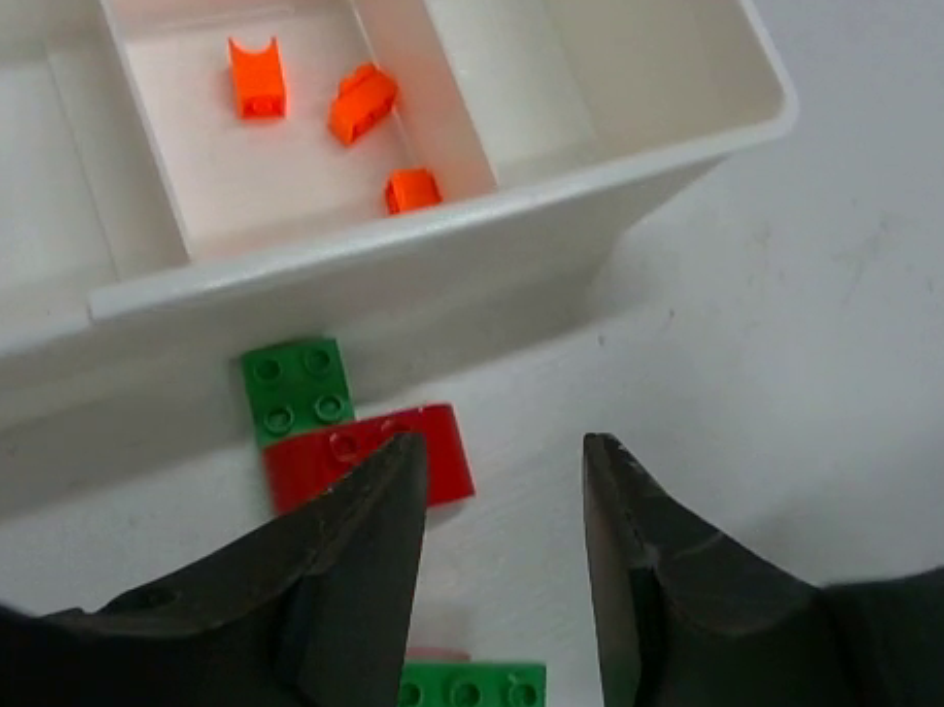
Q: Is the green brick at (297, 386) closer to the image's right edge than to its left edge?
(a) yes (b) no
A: (b)
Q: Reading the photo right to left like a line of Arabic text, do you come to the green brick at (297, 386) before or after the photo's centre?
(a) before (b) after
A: (b)
